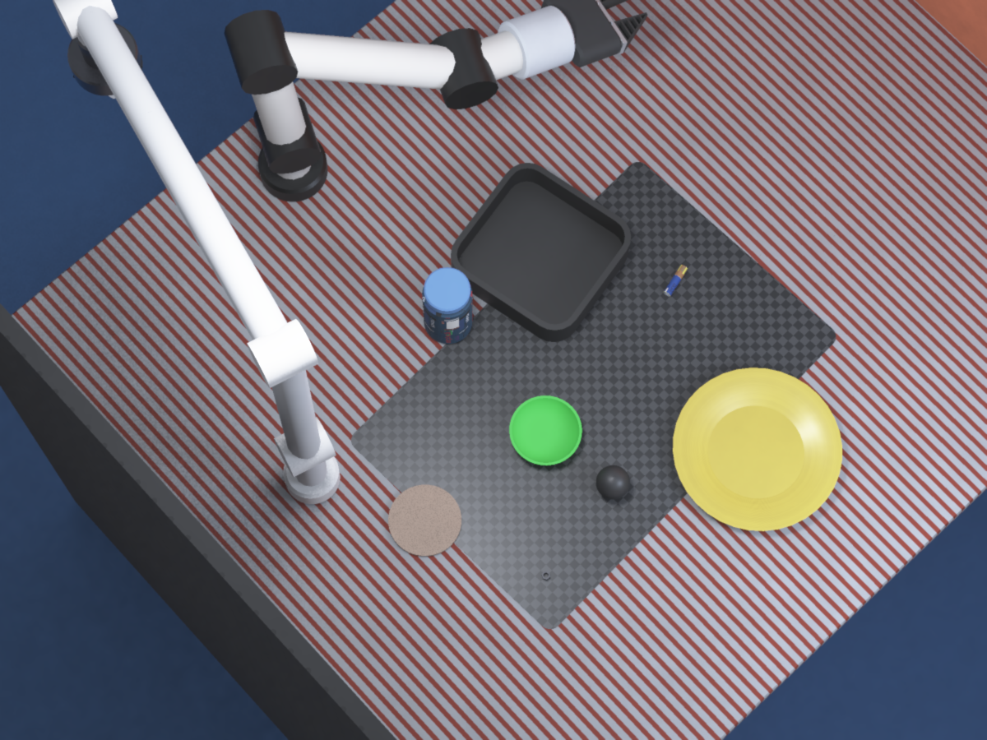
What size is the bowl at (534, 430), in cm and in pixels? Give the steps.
Real size ≈ 9.0 cm
Opposite edges: (509, 430), (581, 430)
Size in the image = 581 − 509 = 72 px
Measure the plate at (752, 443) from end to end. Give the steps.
Real size ≈ 21.1 cm
Opposite edges: (698, 389), (817, 509)
Size in the image = √((817 − 698)² + (509 − 389)²) = 169 px
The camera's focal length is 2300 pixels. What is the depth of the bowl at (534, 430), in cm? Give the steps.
Depth = focal length × real size / size in the image = 2300 × 9.0 / 72 = 287.5 cm
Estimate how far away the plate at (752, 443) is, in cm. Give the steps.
Depth = focal length × real size / size in the image = 2300 × 21.1 / 169 = 287.2 cm
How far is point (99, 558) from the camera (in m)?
3.689
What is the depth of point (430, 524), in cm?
286.1
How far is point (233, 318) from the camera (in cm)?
294.7
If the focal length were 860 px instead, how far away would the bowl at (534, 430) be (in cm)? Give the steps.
Depth = focal length × real size / size in the image = 860 × 9.0 / 72 = 107.5 cm
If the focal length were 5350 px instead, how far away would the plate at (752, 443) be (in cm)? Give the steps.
Depth = focal length × real size / size in the image = 5350 × 21.1 / 169 = 668.0 cm
